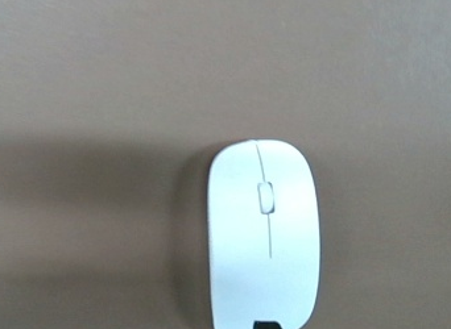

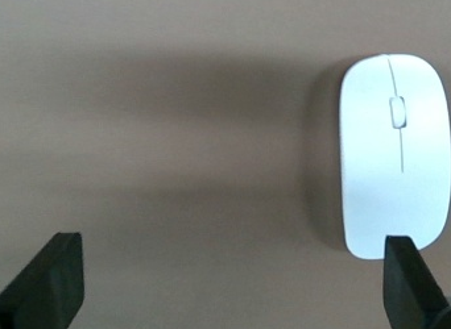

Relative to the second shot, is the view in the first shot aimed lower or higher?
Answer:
Higher.
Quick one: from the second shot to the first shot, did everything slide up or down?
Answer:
Down.
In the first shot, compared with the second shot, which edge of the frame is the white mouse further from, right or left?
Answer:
Right.
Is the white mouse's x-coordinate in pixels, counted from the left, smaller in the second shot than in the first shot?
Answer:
No.
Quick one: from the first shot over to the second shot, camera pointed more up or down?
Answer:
Down.
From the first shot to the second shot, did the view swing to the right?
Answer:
No.
